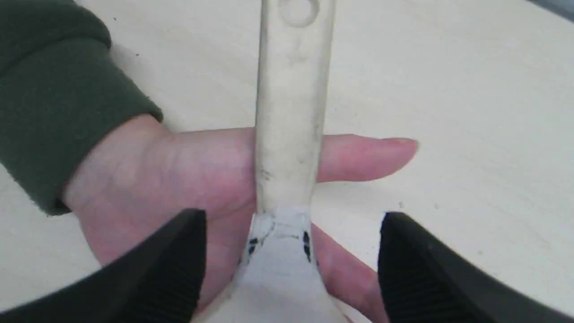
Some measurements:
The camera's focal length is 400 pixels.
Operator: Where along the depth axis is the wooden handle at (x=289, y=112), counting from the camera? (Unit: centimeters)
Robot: 12.2 cm or so.
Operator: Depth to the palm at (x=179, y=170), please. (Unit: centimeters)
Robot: About 14.1 cm.
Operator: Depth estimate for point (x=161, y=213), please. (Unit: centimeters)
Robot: It's roughly 14.7 cm from the lens.
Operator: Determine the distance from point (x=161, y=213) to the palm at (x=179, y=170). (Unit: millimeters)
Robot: They're about 19 mm apart.
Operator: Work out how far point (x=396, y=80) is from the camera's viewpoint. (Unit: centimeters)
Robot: Looks like 25.6 cm.
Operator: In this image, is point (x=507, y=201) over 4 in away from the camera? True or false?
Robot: True.
